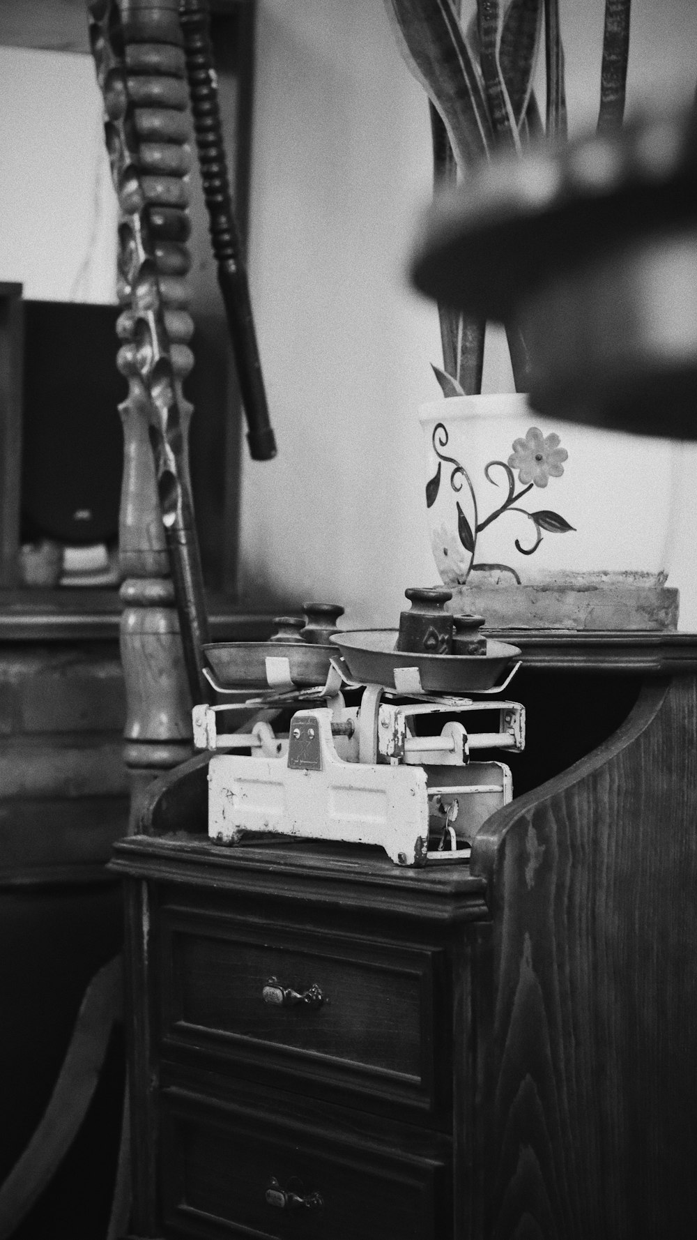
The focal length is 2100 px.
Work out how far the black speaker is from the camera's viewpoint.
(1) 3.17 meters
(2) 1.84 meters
(1)
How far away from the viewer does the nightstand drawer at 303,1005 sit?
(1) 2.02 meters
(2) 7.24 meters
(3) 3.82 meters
(1)
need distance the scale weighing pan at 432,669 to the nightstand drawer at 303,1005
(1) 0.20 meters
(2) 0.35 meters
(2)
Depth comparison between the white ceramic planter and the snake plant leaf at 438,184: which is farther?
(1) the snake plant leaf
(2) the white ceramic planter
(1)
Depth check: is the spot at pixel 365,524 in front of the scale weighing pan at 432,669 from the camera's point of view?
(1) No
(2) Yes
(1)
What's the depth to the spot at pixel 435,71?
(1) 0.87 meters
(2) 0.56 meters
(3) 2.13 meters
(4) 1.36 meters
(3)
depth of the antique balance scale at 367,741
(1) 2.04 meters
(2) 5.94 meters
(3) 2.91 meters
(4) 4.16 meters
(1)
